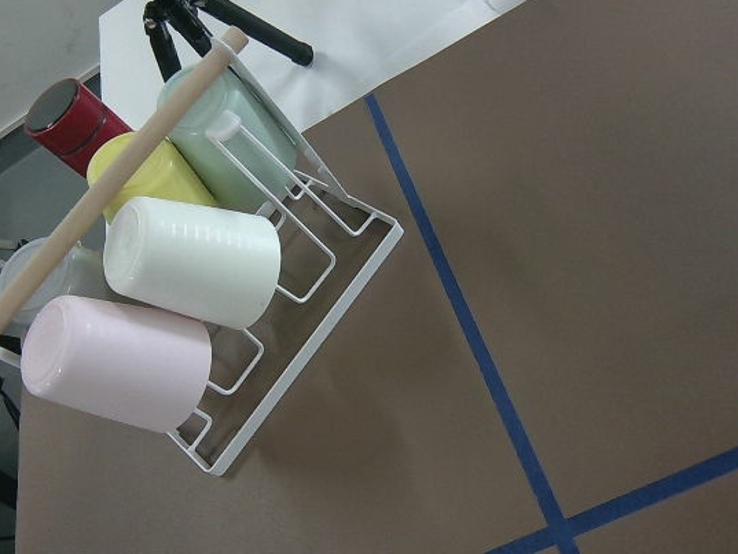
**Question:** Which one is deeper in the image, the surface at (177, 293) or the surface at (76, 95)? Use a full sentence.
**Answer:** As for the surface at (76, 95) and the surface at (177, 293), the farther away is the surface at (76, 95).

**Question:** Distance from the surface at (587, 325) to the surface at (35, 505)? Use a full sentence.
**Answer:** The distance from the surface at (35, 505) to the surface at (587, 325) is 45.1 cm.

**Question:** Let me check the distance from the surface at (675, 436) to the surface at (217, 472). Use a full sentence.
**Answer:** Going straight from the surface at (675, 436) to the surface at (217, 472) covers 29.7 cm.

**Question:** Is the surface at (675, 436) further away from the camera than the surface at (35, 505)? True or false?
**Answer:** False.

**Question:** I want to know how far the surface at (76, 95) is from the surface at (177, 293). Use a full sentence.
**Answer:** The surface at (177, 293) lies at a distance from the surface at (76, 95) of about 26.8 cm.

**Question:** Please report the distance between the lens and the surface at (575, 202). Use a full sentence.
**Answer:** In camera coordinates, the surface at (575, 202) has a depth of 43.4 cm.

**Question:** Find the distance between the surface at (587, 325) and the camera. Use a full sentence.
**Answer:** The camera is separated from the surface at (587, 325) by 39.0 cm.

